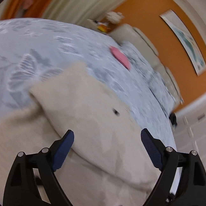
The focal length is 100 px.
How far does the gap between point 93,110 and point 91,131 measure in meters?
0.051

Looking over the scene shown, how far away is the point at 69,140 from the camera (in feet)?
0.316

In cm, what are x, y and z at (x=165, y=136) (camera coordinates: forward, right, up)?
(69.6, 54.3, -29.3)

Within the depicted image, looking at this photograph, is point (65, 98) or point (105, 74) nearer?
point (65, 98)

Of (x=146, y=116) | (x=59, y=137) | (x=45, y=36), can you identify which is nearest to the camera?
(x=59, y=137)

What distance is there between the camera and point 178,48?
4.056ft

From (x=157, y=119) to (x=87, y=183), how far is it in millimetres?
781

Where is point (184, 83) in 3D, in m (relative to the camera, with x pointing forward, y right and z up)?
(1.512, 1.709, 0.412)

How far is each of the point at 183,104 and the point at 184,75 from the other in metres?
0.716

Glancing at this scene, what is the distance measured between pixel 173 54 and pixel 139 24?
0.861 meters

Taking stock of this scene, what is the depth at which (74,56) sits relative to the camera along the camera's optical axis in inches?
11.93

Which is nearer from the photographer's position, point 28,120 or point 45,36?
point 28,120

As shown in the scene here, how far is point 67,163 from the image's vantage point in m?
0.128

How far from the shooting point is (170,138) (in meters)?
0.878

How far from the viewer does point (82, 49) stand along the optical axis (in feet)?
1.206

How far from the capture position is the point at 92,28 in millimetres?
1300

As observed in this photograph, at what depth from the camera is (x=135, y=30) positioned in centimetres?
124.9
